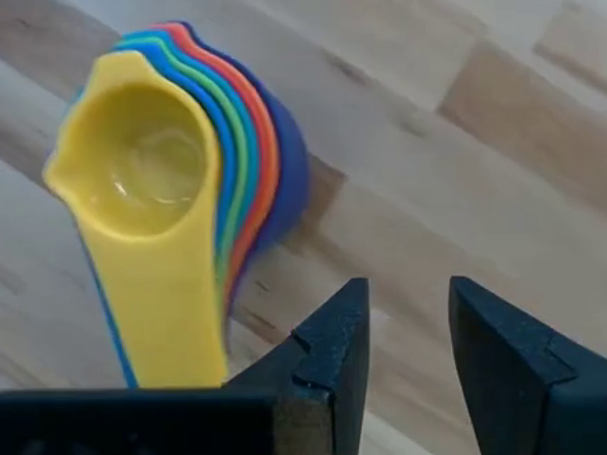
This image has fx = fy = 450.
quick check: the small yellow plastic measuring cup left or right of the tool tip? Left.
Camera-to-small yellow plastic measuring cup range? Roughly 0.150 metres.
